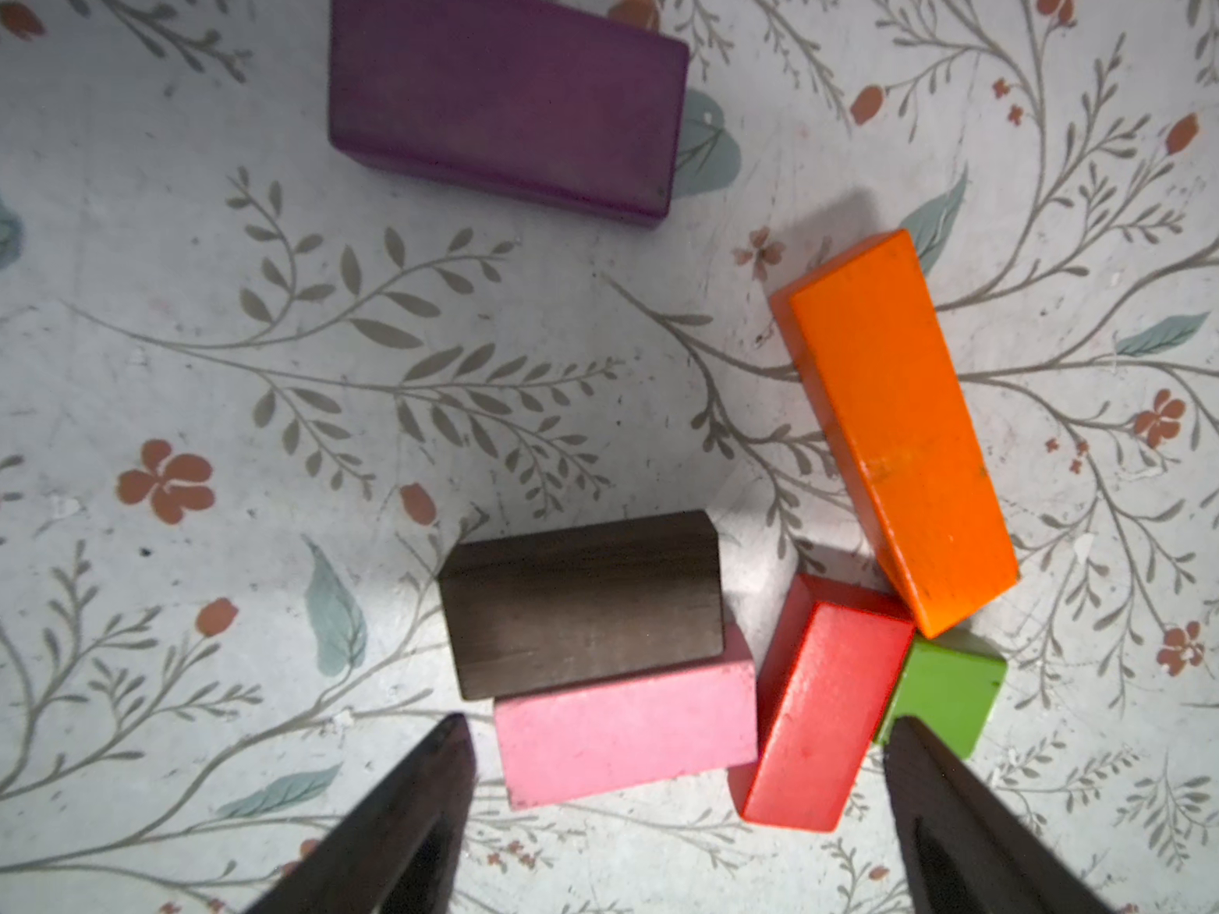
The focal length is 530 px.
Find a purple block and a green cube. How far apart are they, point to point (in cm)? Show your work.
Purple block: pixel (501, 99), depth ~ 9.1 cm
Green cube: pixel (950, 691), depth ~ 13.7 cm
Gap in the image plane ~ 15.4 cm
Depth gap = 13.7 - 9.1 = 4.6 cm
Distance = sqrt(gap in the image plane**2 + depth gap**2) = sqrt(15.4**2 + 4.6**2) = 16.1 cm
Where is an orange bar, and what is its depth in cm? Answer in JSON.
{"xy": [901, 433], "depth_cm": 11.8}
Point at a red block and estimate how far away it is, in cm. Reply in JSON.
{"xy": [818, 706], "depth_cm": 13.1}
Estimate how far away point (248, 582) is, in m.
0.115
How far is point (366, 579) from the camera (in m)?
0.119
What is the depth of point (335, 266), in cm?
10.4
